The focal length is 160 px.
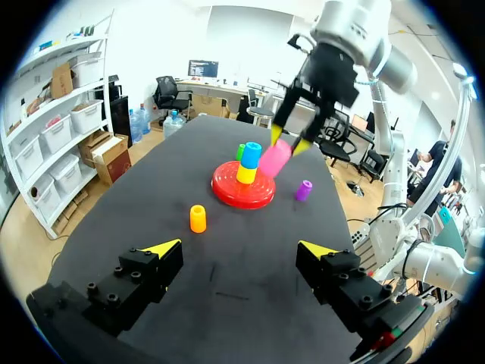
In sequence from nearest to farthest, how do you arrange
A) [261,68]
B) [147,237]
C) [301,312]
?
[301,312]
[147,237]
[261,68]

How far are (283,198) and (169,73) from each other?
3.462 meters

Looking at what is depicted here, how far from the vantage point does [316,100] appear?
18.4 cm

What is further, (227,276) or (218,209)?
(218,209)

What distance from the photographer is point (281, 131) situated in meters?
0.244

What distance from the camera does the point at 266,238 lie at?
326mm

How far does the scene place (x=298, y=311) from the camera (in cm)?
20.8

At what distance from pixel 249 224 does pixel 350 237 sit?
0.287 metres

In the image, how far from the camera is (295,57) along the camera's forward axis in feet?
6.596

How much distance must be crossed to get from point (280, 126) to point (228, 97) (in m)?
2.814

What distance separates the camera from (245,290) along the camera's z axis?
0.232 meters

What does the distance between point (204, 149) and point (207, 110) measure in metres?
1.928

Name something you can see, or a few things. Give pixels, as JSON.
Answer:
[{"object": "pink cylinder", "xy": [276, 157]}]

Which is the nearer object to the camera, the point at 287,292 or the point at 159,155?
the point at 287,292

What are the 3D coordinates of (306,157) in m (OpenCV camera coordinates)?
(0.253, -0.126, 0.688)

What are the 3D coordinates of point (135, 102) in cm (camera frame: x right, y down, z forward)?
(-199.5, -144.7, 196.5)

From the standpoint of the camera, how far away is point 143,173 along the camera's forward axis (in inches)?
15.62

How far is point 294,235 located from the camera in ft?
1.125
